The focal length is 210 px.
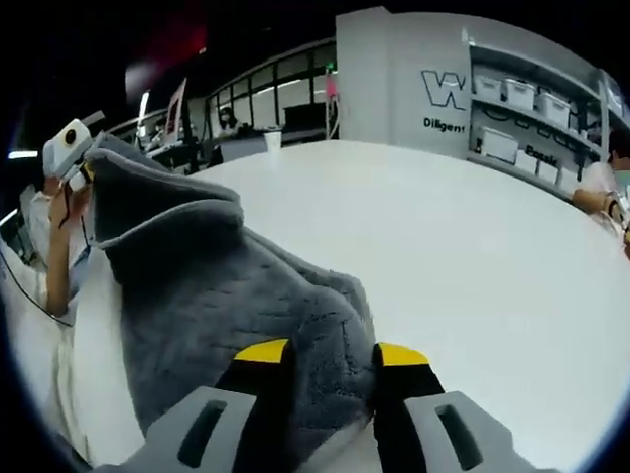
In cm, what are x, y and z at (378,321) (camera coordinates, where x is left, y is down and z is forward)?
(-4.2, 5.7, 13.1)

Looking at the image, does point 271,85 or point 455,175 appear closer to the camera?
point 455,175

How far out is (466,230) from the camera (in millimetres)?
226

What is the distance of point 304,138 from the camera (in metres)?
2.510

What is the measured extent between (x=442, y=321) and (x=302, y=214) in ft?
0.695

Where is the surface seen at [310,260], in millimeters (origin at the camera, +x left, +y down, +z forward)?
(4, 22, 195)

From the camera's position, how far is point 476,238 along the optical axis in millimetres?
209

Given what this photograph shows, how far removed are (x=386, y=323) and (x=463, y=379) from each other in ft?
0.220

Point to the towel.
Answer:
[214, 298]

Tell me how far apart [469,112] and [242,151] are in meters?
2.475

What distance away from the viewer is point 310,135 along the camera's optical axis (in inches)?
100.59

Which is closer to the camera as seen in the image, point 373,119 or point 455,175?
point 455,175

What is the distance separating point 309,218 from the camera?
27.1 centimetres

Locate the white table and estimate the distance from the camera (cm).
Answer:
(475, 257), 17.8 cm

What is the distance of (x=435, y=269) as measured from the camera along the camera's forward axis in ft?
0.560

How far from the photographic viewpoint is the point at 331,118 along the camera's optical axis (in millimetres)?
2538

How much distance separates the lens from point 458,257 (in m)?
0.182

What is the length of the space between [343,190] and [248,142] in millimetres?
2316

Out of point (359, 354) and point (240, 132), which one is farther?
point (240, 132)
